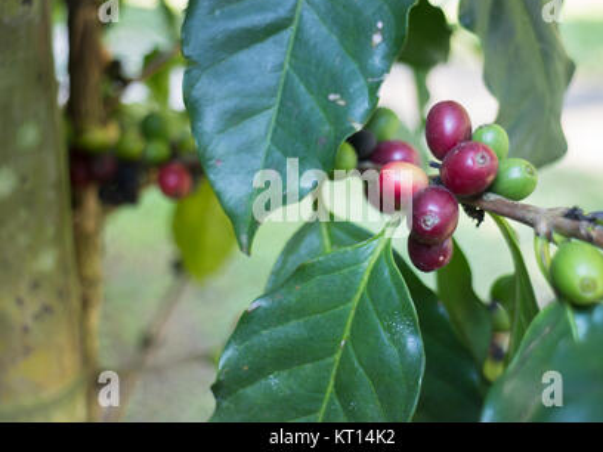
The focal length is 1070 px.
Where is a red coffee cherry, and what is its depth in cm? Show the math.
Position in the image: (447, 127)
Opposite edges: (436, 157), (455, 102)
Size in pixels = sqrt((455 - 436)^2 + (157 - 102)^2) = 58 px
Physical size ≈ 1.5 cm
Depth = focal length * physical size / size in pixels = 1070 * 1.5 / 58 = 27.7 cm
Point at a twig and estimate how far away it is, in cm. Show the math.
Position in the image: (150, 344)
Opposite edges: (113, 421), (184, 275)
Size in pixels = sqrt((184 - 113)^2 + (421 - 275)^2) = 162 px
Physical size ≈ 8.6 cm
Depth = focal length * physical size / size in pixels = 1070 * 8.6 / 162 = 56.8 cm
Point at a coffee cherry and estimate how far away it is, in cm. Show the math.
Position in the image: (580, 274)
Opposite edges: (559, 247), (602, 297)
Size in pixels = sqrt((602 - 559)^2 + (297 - 247)^2) = 66 px
Physical size ≈ 1.5 cm
Depth = focal length * physical size / size in pixels = 1070 * 1.5 / 66 = 24.3 cm
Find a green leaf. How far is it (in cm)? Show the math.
Position in the image: (435, 325)
Opposite edges: (305, 225), (481, 406)
Size in pixels = sqrt((481 - 305)^2 + (406 - 225)^2) = 252 px
Physical size ≈ 7.2 cm
Depth = focal length * physical size / size in pixels = 1070 * 7.2 / 252 = 30.6 cm
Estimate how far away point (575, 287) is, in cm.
23.8
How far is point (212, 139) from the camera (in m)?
0.260
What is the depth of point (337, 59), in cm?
26.8
